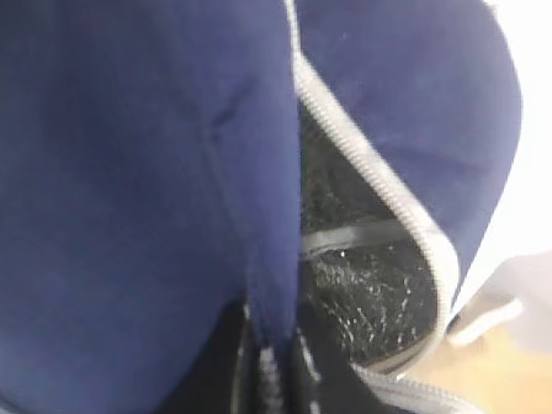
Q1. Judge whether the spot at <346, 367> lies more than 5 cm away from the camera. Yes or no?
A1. Yes.

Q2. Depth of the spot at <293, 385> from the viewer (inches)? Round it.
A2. Approximately 4 in.

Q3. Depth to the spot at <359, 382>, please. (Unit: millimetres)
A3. Approximately 89 mm.

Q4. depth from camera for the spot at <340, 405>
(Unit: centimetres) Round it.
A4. Approximately 8 cm.

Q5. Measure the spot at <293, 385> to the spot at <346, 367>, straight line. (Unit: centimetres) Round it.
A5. Approximately 1 cm.

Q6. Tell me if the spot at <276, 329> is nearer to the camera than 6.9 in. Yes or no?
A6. Yes.

